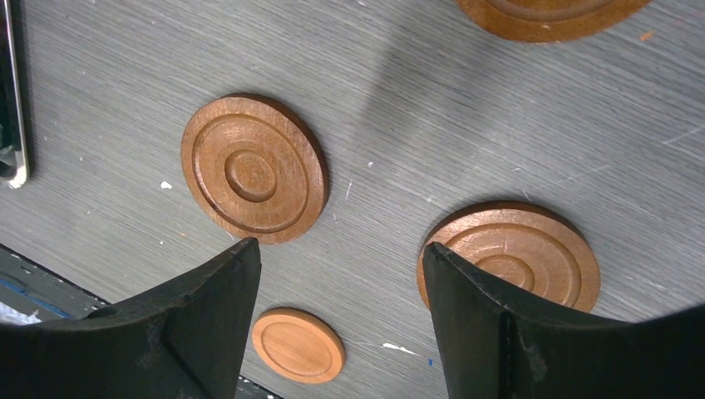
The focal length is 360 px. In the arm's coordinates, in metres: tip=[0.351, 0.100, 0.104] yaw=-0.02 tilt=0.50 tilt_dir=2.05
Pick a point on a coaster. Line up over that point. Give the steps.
Coaster: at (515, 238)
Where the gripper would land: (379, 171)
Offset right in the image ≈ 0.086 m
Offset up in the image ≈ -0.032 m
Image right, in the arm's axes = (cos(yaw), sin(yaw)) = (cos(-0.02), sin(-0.02)) = (1.000, -0.020)
Image up, in the arm's axes = (-sin(yaw), cos(yaw)) = (0.020, 1.000)
Move = offset right · image right + offset up · image up = 0.086 · (1.000, -0.020) + (-0.032) · (0.020, 1.000) = (0.085, -0.034) m
New position = tip + move = (0.351, 0.100) + (0.085, -0.034) = (0.436, 0.066) m
Distance to move = √(0.085² + (-0.034)²) = 0.092 m
Lined up before moving (within 0.02 m)? 0.092 ≥ 0.02, so no
